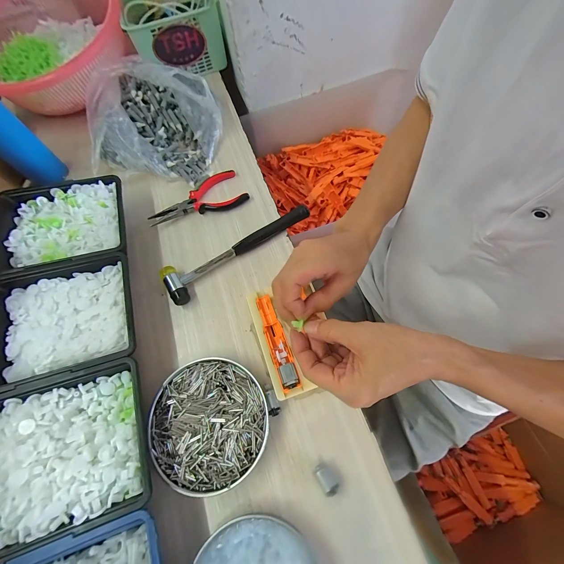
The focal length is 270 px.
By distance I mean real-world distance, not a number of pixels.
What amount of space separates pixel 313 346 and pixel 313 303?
41mm

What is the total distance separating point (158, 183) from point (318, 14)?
1.476 feet

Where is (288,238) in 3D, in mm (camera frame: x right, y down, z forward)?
(10, -67, 418)

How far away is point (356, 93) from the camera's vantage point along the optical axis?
2.189 ft

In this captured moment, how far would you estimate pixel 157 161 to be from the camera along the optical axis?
0.467 metres

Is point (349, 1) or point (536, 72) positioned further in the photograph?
point (349, 1)

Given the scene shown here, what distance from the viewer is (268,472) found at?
300 mm

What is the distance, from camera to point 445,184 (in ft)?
0.953

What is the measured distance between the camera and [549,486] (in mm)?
625

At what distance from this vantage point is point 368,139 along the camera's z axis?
732 millimetres

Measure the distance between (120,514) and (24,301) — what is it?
10.72 inches

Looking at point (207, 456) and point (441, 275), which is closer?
point (207, 456)

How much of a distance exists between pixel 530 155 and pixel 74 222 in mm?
521

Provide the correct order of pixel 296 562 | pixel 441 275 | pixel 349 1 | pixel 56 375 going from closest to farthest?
pixel 296 562 → pixel 56 375 → pixel 441 275 → pixel 349 1

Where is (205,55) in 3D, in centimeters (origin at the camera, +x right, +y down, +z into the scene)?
(-16.2, -48.1, 57.7)

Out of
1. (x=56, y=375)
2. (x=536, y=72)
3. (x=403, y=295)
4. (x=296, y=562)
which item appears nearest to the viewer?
(x=536, y=72)

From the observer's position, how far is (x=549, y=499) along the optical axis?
0.613 m

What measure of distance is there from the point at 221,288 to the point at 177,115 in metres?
0.368

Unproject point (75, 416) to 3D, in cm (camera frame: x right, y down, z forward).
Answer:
(-22.2, 14.4, 29.2)

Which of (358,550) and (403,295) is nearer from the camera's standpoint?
(358,550)

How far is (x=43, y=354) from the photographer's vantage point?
0.316 metres

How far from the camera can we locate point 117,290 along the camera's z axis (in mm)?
351

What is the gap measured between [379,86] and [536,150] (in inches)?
24.41
